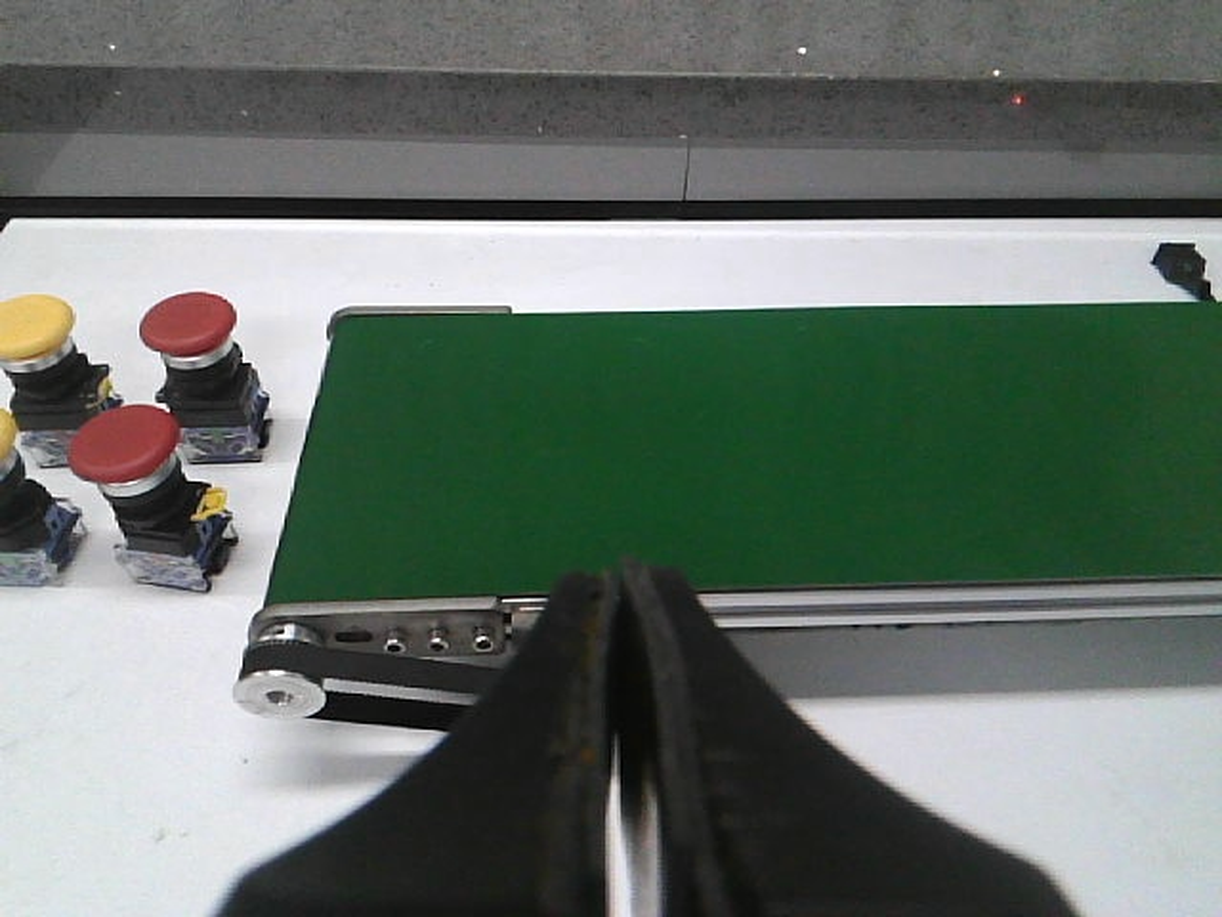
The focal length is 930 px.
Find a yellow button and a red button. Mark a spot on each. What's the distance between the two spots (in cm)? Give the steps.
Yellow button: pixel (35, 323), depth ≈ 38.9 cm
Red button: pixel (188, 323), depth ≈ 39.2 cm
Offset across the image ≈ 6.1 cm
Depth offset = 39.2 - 38.9 = 0.3 cm
Distance = √(offset across the image² + depth offset²) = √(6.1² + 0.3²) = 6.1 cm
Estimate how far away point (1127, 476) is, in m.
0.353
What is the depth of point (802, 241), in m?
0.581
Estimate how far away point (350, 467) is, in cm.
34.8
